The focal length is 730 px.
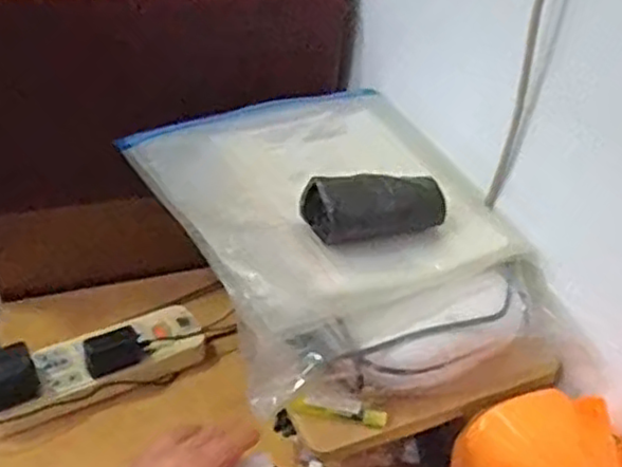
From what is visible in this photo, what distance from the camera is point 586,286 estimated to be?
1.959ft

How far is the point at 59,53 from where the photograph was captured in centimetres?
81.3

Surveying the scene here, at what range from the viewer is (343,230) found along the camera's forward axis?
22.48 inches

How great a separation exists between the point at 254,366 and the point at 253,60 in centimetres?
52.0

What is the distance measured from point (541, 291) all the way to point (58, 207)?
1.961ft

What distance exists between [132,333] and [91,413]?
0.094 metres

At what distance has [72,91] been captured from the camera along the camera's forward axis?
0.848 meters

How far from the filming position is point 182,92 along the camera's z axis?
91.3 centimetres

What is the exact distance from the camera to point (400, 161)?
755 mm

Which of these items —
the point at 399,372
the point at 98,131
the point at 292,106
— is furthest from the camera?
the point at 98,131

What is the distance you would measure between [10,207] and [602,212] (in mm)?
678

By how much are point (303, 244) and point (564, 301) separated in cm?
22.4

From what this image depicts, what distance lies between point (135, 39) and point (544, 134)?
1.611 feet

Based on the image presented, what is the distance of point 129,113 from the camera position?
89.8 centimetres

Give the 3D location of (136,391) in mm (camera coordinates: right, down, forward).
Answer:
(-193, 175, 812)

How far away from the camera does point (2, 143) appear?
33.16 inches

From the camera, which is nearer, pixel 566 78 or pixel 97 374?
pixel 566 78

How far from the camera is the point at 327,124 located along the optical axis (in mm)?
752

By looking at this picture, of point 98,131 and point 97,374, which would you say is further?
point 98,131

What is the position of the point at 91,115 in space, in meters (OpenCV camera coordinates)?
(-0.262, -0.141, 0.876)

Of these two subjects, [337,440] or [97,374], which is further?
[97,374]

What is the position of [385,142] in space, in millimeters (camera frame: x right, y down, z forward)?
(77, -95, 754)

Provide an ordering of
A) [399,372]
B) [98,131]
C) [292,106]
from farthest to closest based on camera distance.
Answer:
[98,131] > [292,106] > [399,372]
